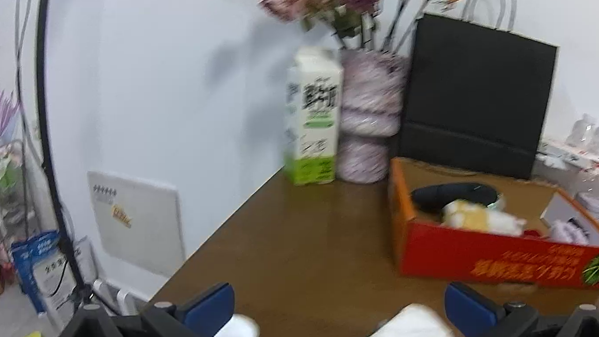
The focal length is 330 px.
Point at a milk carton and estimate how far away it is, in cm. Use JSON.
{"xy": [313, 101], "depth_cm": 52.7}
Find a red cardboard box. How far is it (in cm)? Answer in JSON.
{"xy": [428, 248], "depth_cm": 35.1}
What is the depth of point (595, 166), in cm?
47.0
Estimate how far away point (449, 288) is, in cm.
13.7
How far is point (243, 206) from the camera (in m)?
0.484
